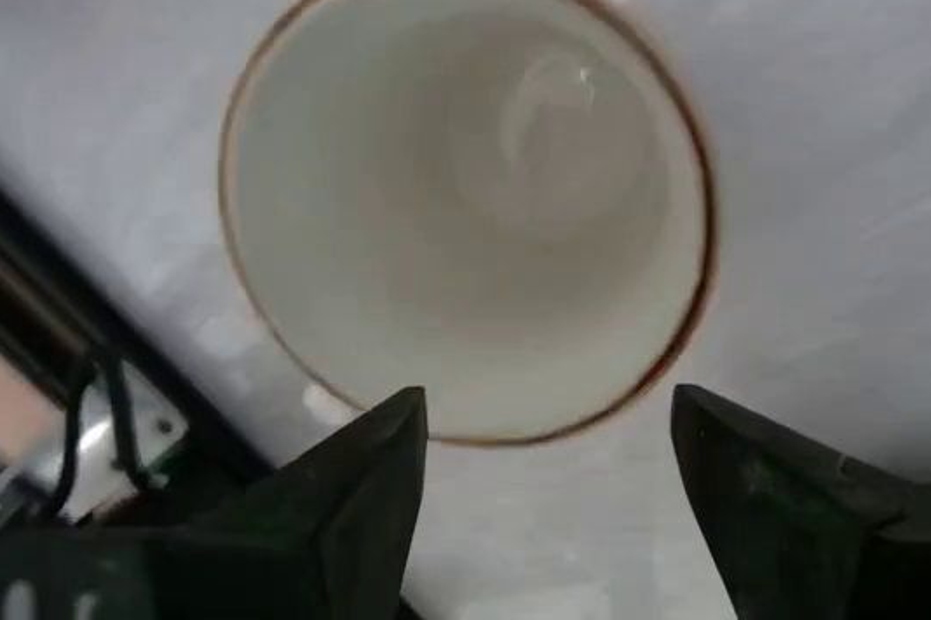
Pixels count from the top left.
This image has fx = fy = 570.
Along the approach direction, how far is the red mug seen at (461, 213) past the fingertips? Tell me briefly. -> I'd say 0.112 meters.
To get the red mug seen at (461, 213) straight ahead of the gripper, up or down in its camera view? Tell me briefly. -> Shift up.
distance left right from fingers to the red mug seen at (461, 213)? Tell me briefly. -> That's 0.025 meters left.
